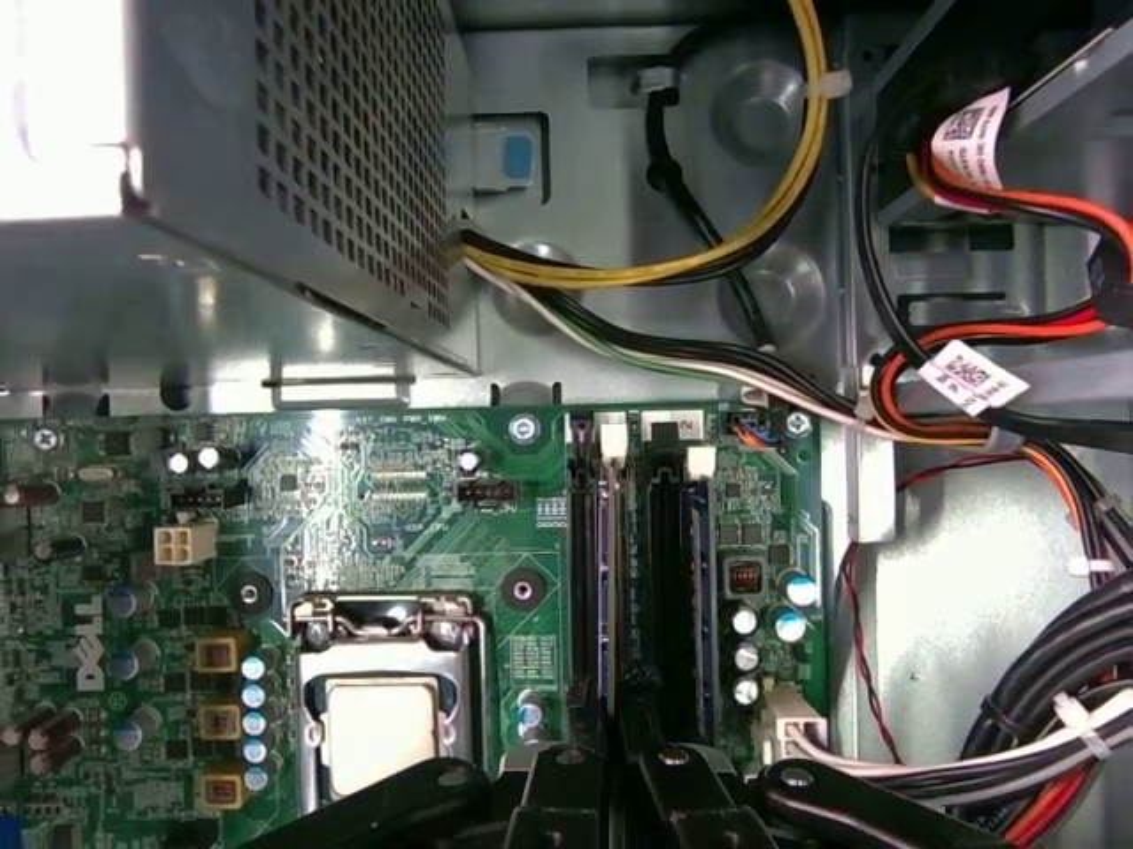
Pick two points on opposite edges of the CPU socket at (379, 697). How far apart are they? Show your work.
Physical size ≈ 4.9 cm
Edge pixels: (300, 703), (483, 690)
Apparent size = √((483 − 300)² + (703 − 690)²) = 183 px
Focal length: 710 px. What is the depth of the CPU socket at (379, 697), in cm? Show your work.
Depth = focal length × physical size / apparent size = 710 × 4.9 / 183 = 19.0 cm
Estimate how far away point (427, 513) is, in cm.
18.9
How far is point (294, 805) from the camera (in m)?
0.188
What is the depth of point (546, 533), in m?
0.188
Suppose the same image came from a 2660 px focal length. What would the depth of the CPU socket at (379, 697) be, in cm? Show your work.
Depth = focal length × physical size / apparent size = 2660 × 4.9 / 183 = 71.2 cm
